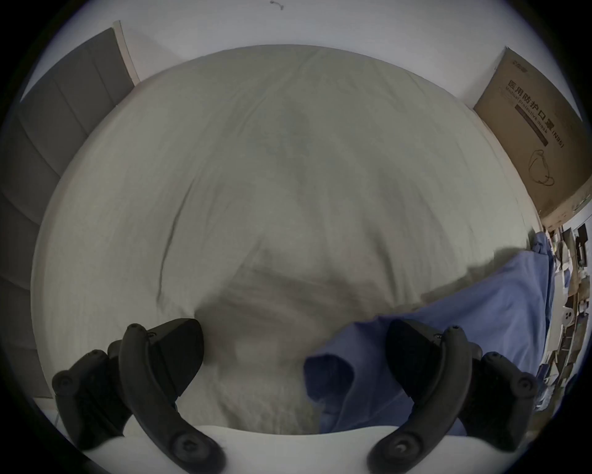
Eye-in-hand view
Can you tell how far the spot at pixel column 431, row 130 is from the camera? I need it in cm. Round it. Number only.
16
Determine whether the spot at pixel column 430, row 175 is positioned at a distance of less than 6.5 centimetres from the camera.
no
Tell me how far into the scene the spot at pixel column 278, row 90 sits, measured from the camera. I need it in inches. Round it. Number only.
6
